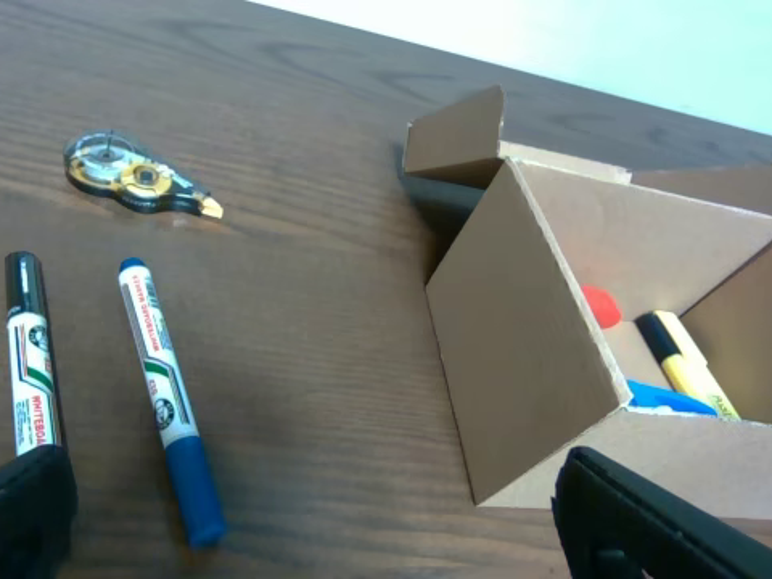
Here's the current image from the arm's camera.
Input: How far to the left or right of where the gripper is pointing is the blue marker at pixel (x=169, y=399), in cm? Leave out the unit. Positive means right.
Output: -6
Input: How far to the left or right of where the gripper is pointing is the box at pixel (x=681, y=238), in cm? Leave out the unit. Positive means right.
Output: 21
Input: The box at pixel (x=681, y=238): how far in front of the fingers, along the direction the hand points, in cm? Leave out the unit.
Output: 21
Input: Project the fingertip-to-blue marker at pixel (x=169, y=399) vector onto the approach axis: how long is it, in cm? Leave out the unit.
Output: 10
